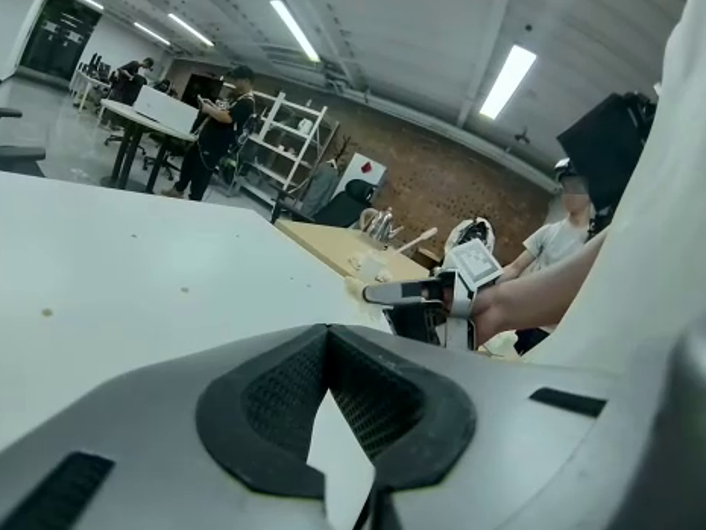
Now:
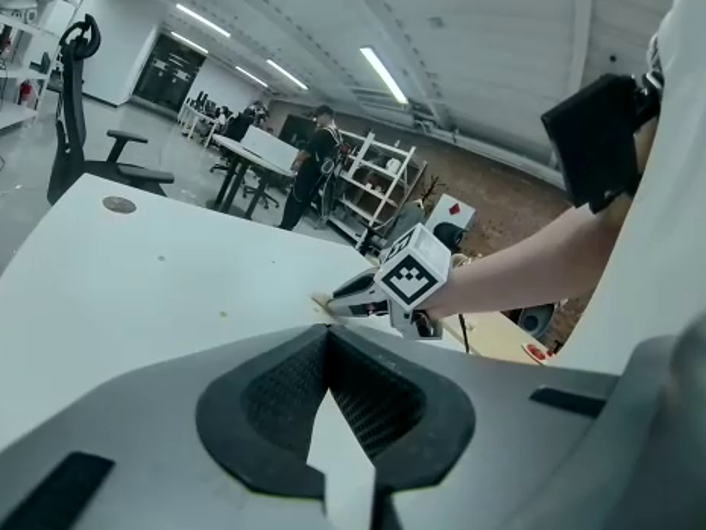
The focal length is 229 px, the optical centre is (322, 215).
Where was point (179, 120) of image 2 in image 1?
[71, 90]
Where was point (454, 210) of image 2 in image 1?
[366, 168]
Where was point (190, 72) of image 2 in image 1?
[83, 32]
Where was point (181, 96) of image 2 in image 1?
[73, 61]
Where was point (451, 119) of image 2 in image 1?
[363, 79]
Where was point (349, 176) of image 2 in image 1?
[260, 139]
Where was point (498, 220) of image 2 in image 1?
[408, 177]
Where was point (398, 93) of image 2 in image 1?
[310, 51]
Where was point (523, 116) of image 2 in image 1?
[435, 78]
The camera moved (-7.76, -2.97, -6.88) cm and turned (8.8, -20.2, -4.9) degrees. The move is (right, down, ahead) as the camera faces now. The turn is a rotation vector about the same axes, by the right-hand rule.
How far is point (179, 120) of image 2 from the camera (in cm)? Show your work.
Match in image 1: (71, 90)
Lens distortion: too large to triangulate
Depth by eye ≈ 521.7 cm
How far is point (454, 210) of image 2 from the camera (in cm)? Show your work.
Match in image 1: (366, 168)
Lens distortion: too large to triangulate
Depth by eye ≈ 304.3 cm
